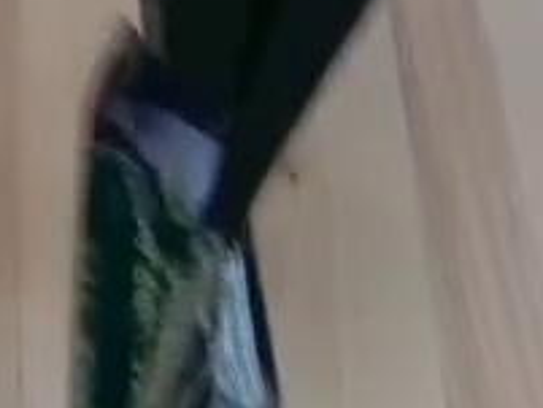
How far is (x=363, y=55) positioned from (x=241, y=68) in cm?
12.4

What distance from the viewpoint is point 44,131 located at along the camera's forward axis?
0.685 ft

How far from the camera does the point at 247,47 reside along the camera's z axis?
0.12m

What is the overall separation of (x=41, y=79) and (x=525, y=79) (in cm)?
12.3

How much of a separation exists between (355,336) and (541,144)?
72 mm

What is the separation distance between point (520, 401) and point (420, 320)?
0.03m

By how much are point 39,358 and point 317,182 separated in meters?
0.08

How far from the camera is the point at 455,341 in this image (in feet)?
0.70

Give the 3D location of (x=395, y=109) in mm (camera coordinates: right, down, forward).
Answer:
(29, -23, 235)

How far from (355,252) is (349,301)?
1.2cm

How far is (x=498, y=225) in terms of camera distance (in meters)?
0.23

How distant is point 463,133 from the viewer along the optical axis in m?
0.24

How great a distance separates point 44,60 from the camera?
0.711 ft

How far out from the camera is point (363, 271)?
8.43 inches

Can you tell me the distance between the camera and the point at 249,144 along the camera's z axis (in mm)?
121

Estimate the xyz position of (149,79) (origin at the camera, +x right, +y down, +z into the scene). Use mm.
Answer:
(-16, -16, 116)

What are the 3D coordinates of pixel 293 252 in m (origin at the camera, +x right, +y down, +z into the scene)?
(0.004, 0.012, 0.212)

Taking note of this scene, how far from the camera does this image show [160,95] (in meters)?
0.12
